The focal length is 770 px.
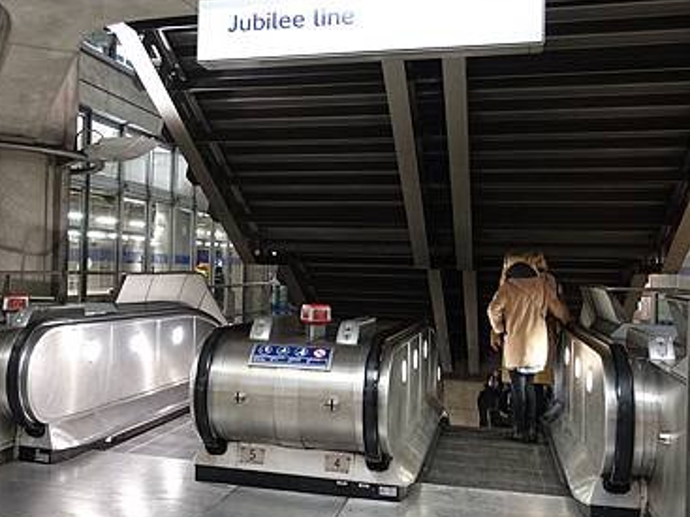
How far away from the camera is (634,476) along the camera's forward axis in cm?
505

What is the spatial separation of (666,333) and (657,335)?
0.83 ft

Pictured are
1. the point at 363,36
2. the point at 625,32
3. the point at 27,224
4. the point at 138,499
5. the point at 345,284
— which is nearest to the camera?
the point at 363,36

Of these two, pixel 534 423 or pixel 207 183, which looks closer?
pixel 534 423

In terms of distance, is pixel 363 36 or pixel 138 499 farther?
pixel 138 499

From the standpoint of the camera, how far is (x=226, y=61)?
14.1 ft

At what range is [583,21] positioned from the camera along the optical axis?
268 inches

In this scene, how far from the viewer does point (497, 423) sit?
10.3 metres

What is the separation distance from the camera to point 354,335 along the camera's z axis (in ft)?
18.7

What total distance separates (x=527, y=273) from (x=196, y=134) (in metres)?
3.87

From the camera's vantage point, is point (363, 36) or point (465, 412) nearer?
point (363, 36)

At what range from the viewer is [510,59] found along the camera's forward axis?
7.21 m

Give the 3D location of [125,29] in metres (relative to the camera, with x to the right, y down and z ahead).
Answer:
(-2.08, -2.17, 7.14)

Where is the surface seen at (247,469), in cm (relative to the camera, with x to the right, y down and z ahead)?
(-72, 154, 563)

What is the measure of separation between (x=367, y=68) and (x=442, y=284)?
484cm

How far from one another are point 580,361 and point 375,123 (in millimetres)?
3210

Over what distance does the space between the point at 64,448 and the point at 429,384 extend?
384cm

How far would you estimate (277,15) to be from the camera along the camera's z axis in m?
4.21

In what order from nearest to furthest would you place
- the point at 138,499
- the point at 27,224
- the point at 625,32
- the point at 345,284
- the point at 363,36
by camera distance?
the point at 363,36 → the point at 138,499 → the point at 625,32 → the point at 27,224 → the point at 345,284

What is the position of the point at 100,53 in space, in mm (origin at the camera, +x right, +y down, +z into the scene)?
(-4084, -3431, 12581)

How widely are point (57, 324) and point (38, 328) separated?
0.59 feet

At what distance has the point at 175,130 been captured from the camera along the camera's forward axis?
8.39m

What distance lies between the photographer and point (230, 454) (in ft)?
18.7
